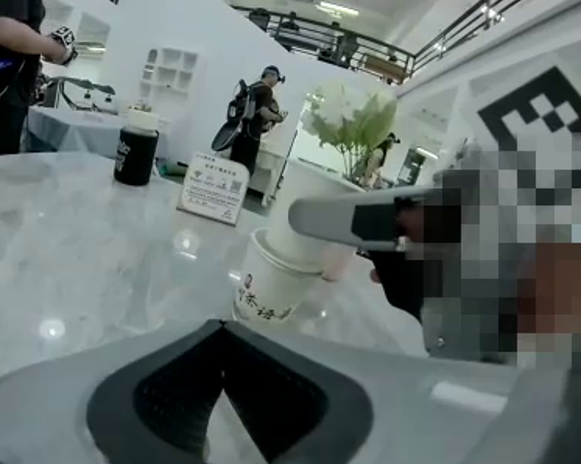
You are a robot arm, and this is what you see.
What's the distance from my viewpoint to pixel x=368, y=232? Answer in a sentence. Pixel x=368, y=232 sits about 132 mm away.
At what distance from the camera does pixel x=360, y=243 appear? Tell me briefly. 135 mm from the camera.
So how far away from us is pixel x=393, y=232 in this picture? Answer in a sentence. I'd say 125 mm.
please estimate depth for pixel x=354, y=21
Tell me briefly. 4328 mm.
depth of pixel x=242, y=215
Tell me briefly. 504 mm from the camera.
